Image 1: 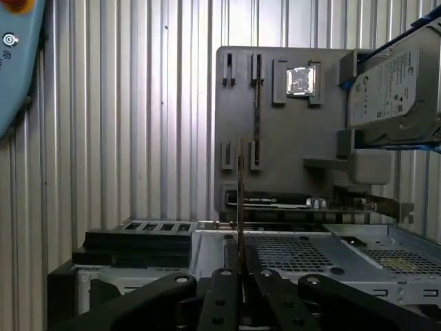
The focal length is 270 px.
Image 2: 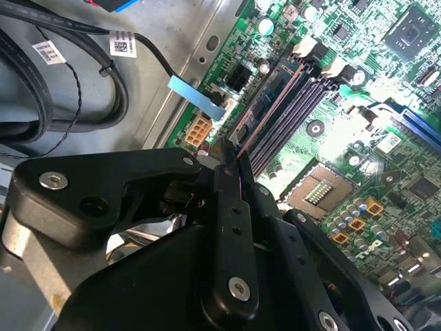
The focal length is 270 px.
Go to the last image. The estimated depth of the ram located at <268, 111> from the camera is 163 millimeters.
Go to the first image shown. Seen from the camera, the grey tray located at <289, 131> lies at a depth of 351 millimeters.
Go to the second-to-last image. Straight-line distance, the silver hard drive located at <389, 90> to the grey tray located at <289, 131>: 119 millimeters.
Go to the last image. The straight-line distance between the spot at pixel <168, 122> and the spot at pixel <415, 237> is 227 millimeters.
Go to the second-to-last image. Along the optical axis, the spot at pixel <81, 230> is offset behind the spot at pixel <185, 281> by 253 millimeters.
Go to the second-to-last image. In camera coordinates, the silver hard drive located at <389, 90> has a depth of 266 millimeters.
